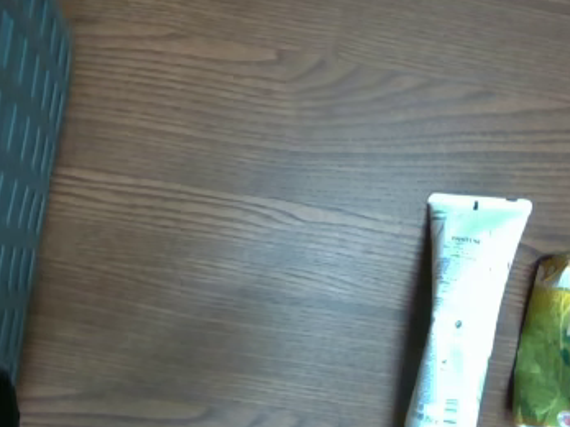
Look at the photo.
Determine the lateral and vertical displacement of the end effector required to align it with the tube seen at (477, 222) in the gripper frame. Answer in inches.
Go 5.5 in to the right and 4.4 in down.
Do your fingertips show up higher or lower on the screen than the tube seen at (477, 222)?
In the photo, the fingertips appear lower than the tube seen at (477, 222).
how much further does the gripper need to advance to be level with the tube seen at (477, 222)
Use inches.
11.1 in along the approach axis.
